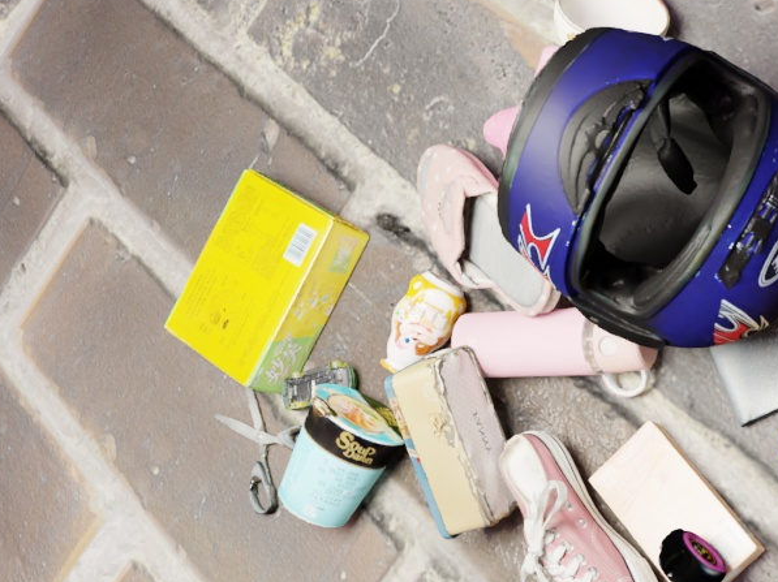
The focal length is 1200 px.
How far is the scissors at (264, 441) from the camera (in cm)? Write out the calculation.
Edge pixels: (246, 387), (268, 515)
Actual size parallel to the image plane ≈ 14.5 cm
Size in pixels = sqrt((268 - 246)^2 + (515 - 387)^2) = 130 px
Depth = focal length * actual size / size in pixels = 1200 * 14.5 / 130 = 133.8 cm
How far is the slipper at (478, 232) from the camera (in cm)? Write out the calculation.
Edge pixels: (434, 145), (529, 316)
Actual size parallel to the image plane ≈ 19.4 cm
Size in pixels = sqrt((529 - 434)^2 + (316 - 145)^2) = 196 px
Depth = focal length * actual size / size in pixels = 1200 * 19.4 / 196 = 118.8 cm
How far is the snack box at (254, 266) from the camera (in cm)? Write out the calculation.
Edge pixels: (310, 201), (222, 371)
Actual size parallel to the image plane ≈ 21.5 cm
Size in pixels = sqrt((310 - 222)^2 + (371 - 201)^2) = 191 px
Depth = focal length * actual size / size in pixels = 1200 * 21.5 / 191 = 135.1 cm
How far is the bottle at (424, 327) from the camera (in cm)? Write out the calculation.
Edge pixels: (445, 280), (390, 372)
Actual size parallel to the image plane ≈ 11.1 cm
Size in pixels = sqrt((445 - 390)^2 + (372 - 280)^2) = 107 px
Depth = focal length * actual size / size in pixels = 1200 * 11.1 / 107 = 124.5 cm
